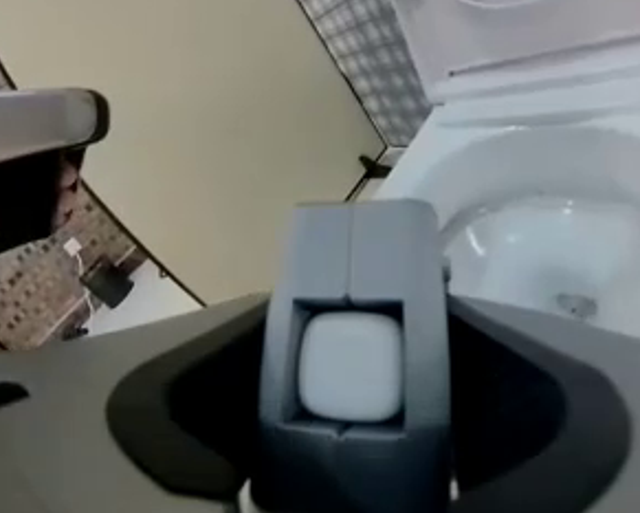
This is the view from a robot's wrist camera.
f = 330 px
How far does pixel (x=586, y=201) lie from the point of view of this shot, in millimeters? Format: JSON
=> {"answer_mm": 322}
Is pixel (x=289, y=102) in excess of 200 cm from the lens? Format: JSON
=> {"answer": false}
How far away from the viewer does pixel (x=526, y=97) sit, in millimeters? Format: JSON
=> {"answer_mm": 298}
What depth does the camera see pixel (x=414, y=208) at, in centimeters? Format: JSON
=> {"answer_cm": 9.7}
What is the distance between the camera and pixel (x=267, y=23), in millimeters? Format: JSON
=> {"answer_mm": 889}
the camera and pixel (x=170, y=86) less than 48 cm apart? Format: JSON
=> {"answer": false}
